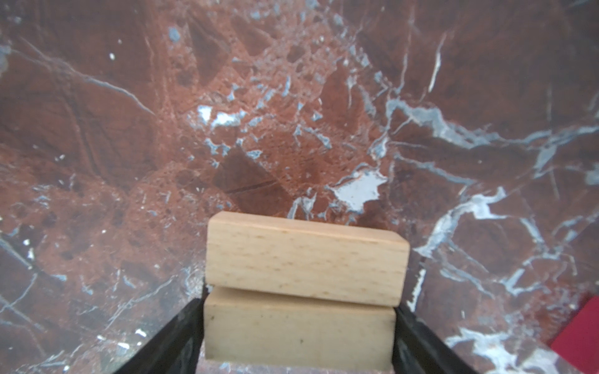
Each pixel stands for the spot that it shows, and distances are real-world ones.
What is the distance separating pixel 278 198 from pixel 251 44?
0.193 feet

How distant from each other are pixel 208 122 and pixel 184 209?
0.037 meters

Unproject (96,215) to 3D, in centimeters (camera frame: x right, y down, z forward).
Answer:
(-8.8, 1.1, 9.5)

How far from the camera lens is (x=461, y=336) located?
0.098 m

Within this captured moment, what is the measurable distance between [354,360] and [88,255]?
0.123 m

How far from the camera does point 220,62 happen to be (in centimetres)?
8.5

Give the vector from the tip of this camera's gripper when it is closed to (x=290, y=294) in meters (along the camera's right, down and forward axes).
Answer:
(0.001, -0.012, -0.013)

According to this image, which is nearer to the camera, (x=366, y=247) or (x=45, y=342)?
(x=366, y=247)

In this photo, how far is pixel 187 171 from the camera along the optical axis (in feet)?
0.299

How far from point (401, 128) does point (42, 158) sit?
0.154 metres

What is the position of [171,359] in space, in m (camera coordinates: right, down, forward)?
(-0.039, 0.053, 0.070)

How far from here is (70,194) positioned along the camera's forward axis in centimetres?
9.4

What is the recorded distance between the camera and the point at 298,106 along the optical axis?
3.40 inches

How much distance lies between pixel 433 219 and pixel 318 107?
0.066 meters

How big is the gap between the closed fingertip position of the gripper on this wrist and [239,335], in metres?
0.024

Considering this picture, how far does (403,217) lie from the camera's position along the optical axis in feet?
0.299

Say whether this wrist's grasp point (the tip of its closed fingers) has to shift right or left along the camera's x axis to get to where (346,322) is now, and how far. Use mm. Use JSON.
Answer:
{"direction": "right", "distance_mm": 22}

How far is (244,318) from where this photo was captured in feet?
0.260

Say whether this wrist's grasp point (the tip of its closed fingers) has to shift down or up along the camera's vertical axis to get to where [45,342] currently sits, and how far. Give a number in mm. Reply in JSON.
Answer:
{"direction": "down", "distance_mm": 21}

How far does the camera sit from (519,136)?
8.6 centimetres

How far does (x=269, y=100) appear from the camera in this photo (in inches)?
3.40

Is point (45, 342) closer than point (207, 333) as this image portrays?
No

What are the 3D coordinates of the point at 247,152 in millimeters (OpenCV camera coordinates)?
(-19, -14, 89)

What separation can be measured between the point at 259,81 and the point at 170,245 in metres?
0.078
